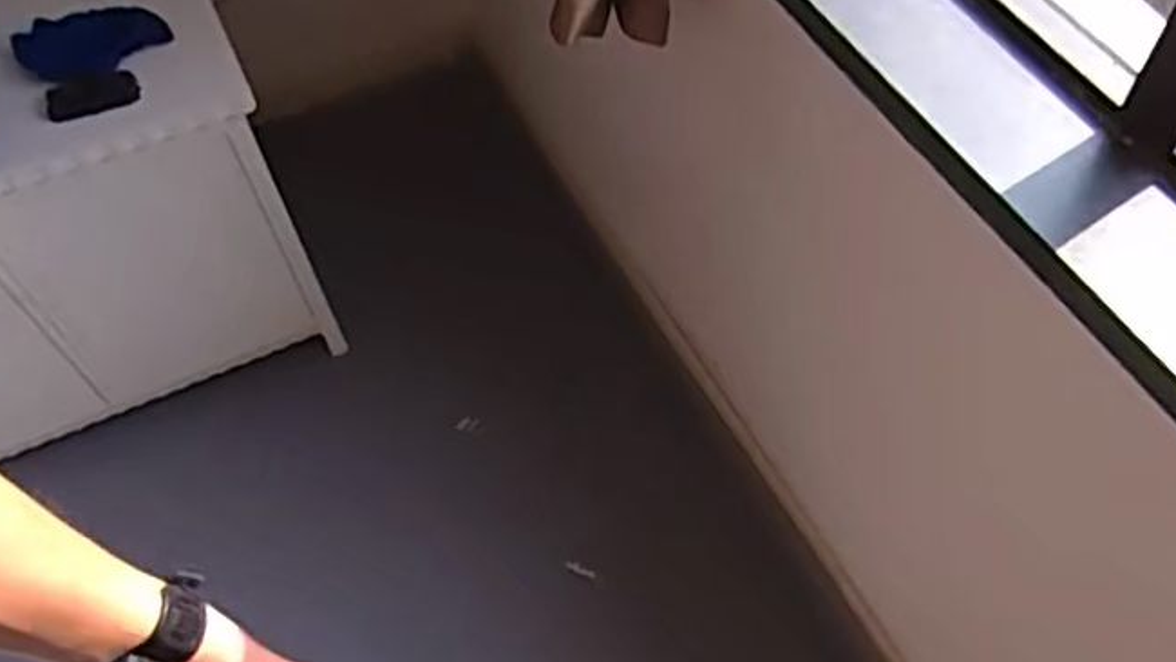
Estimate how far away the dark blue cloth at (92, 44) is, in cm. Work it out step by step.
Opposite edges: (13, 58), (168, 24)
Real size ≈ 21.1 cm
Apparent size = sqrt((168 - 13)^2 + (58 - 24)^2) = 159 px
Focal length ≈ 1040 px
Depth = focal length * real size / apparent size = 1040 * 21.1 / 159 = 138.0 cm
